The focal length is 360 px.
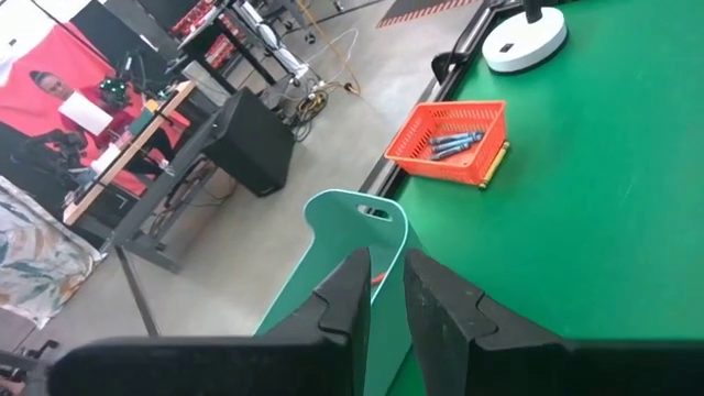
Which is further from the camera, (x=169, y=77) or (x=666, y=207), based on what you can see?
(x=169, y=77)

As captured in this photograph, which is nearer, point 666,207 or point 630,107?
point 666,207

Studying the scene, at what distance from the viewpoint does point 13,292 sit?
3421mm

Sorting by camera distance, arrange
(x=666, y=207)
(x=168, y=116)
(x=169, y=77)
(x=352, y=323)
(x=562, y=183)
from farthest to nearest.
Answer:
1. (x=169, y=77)
2. (x=168, y=116)
3. (x=562, y=183)
4. (x=666, y=207)
5. (x=352, y=323)

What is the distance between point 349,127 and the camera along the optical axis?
251.8 cm

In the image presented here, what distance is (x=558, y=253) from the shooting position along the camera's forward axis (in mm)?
367

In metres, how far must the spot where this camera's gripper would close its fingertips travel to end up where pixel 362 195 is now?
0.308

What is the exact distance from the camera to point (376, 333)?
0.338 meters

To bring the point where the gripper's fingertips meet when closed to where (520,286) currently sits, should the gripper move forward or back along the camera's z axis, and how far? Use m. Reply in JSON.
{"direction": "forward", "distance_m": 0.260}

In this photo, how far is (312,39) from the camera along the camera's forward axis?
13.670 ft

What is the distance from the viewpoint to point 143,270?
3178 mm

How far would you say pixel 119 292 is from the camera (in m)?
3.230

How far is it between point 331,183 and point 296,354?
222.0 cm

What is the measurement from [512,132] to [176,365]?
53.2cm

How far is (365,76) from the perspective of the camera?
2.831 meters

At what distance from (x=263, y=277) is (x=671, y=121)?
1.995m

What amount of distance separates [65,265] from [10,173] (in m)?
1.437

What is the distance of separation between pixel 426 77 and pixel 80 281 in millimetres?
4054

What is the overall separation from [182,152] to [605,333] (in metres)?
2.758

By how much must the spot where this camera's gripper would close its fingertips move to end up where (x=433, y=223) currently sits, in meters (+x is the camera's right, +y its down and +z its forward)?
(0.097, 0.012, 0.377)

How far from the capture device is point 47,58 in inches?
116.28

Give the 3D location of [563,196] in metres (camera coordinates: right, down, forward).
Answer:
(0.235, -0.006, 0.399)

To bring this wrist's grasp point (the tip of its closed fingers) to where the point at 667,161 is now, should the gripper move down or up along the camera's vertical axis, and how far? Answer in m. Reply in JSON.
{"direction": "up", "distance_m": 0.060}

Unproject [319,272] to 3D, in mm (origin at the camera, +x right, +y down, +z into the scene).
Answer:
(-50, 99, 499)

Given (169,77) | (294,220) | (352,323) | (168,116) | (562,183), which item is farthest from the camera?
(169,77)

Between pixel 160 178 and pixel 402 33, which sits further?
pixel 402 33

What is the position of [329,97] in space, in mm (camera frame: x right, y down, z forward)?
(-218, -880, 3017)
